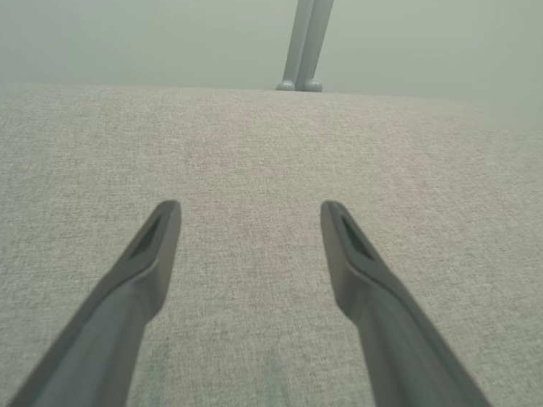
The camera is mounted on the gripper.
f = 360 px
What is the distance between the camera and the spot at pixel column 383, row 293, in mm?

85

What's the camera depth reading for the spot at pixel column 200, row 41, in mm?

577

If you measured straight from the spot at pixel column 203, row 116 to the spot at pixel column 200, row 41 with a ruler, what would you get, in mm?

372

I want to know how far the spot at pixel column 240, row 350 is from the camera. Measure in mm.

142

